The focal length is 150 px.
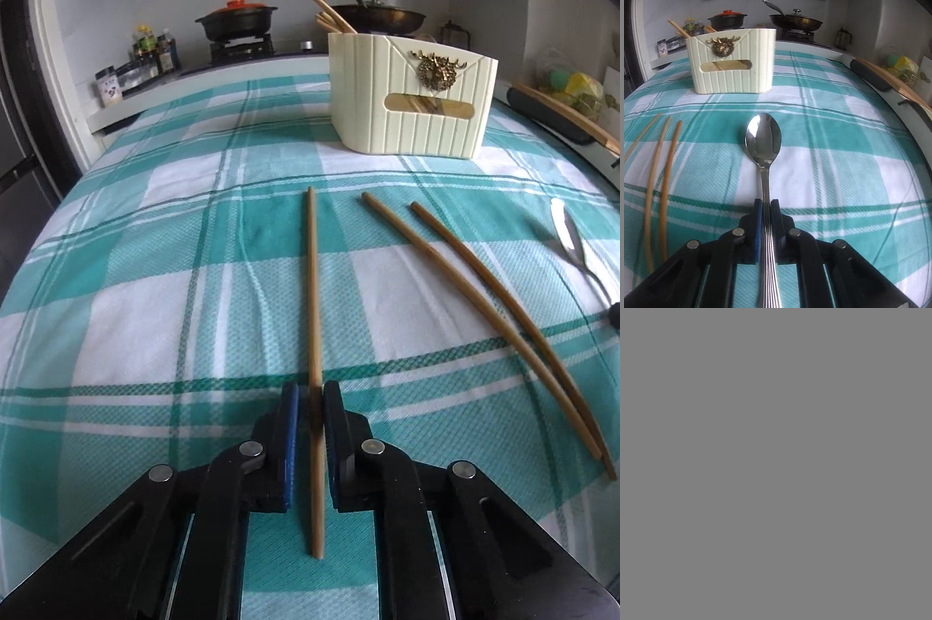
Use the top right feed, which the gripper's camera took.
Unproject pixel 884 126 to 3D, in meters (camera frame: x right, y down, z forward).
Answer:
(0.222, -0.059, 0.242)

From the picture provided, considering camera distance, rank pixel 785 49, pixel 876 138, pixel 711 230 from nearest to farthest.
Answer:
pixel 711 230, pixel 876 138, pixel 785 49

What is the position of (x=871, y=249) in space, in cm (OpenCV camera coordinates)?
(9.6, 9.0, 10.1)

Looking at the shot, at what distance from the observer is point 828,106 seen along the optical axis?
253 millimetres

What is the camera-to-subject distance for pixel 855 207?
0.131 metres

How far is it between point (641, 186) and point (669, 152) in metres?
0.058

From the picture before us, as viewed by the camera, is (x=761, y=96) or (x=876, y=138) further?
(x=761, y=96)

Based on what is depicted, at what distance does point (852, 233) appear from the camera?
11.2 cm

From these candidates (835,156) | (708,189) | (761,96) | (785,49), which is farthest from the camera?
(785,49)

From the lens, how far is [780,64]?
408 mm

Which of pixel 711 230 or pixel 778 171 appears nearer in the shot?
pixel 711 230

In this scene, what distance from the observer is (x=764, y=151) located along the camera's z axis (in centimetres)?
15.9

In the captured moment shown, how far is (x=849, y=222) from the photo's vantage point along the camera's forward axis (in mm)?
120

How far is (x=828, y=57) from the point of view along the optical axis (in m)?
0.564

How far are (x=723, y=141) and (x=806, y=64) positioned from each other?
0.445m

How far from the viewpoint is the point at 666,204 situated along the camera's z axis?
0.108 m

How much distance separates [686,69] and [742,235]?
0.575m

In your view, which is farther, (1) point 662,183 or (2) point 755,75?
(2) point 755,75

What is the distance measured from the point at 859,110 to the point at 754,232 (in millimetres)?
297

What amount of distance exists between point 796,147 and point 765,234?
0.350ft

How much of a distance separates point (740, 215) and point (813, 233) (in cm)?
6.7

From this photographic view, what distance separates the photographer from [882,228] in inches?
4.52

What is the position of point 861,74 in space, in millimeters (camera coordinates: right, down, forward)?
(307, -291, 412)
